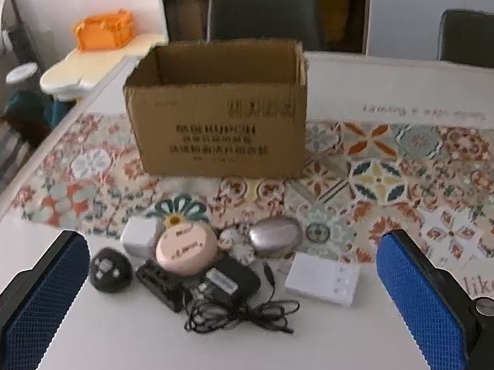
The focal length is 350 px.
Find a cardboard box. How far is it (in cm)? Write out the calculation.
Position in the image: (210, 109)
Edge pixels: (127, 109), (306, 109)
Size in the image = 306 − 127 = 179 px
True size ≈ 22.6 cm
Distance from the camera = focal length × true size / size in the image = 350 × 22.6 / 179 = 44.2 cm
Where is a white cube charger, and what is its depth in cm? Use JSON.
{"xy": [141, 233], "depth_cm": 38.9}
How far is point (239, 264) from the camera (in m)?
0.348
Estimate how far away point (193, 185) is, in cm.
49.0
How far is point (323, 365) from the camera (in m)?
0.271
